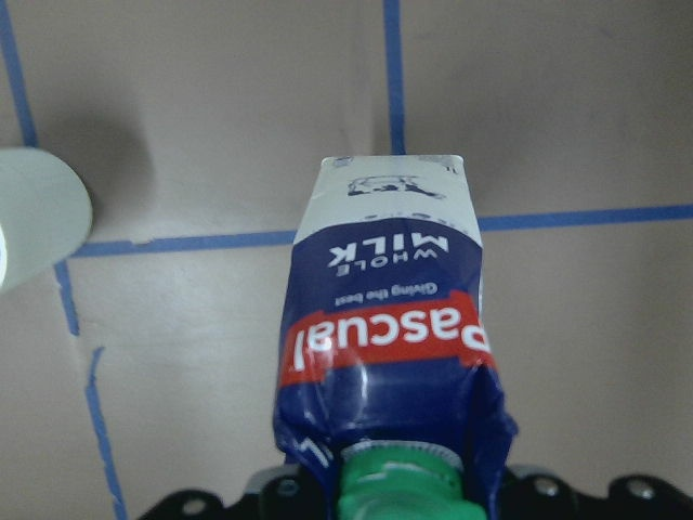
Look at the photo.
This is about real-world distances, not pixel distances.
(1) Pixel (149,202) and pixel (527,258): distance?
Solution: 26.1 centimetres.
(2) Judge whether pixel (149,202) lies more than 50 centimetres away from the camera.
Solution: No.
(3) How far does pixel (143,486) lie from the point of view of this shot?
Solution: 40.9 centimetres.
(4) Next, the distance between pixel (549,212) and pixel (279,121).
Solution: 18.8 centimetres.
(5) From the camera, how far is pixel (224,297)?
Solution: 35.9 centimetres.
